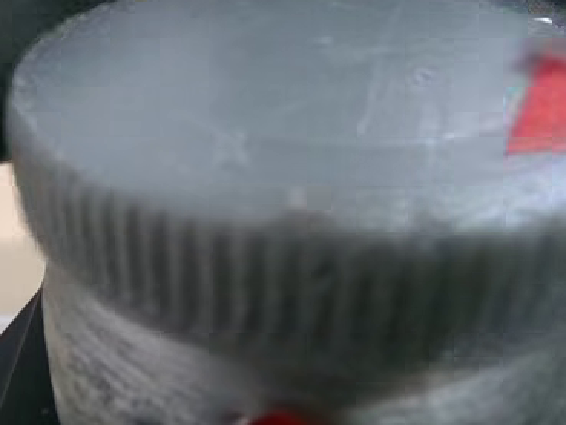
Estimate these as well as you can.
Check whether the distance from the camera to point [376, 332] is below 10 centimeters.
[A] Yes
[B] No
A
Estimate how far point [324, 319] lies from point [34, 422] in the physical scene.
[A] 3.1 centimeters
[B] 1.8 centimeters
A
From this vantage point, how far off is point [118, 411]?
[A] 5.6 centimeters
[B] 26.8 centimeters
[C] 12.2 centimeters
A
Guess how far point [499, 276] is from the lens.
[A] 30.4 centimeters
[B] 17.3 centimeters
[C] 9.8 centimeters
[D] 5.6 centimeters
D
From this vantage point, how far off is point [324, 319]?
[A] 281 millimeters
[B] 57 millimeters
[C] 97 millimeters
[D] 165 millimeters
B
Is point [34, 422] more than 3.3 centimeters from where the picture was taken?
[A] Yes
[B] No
A
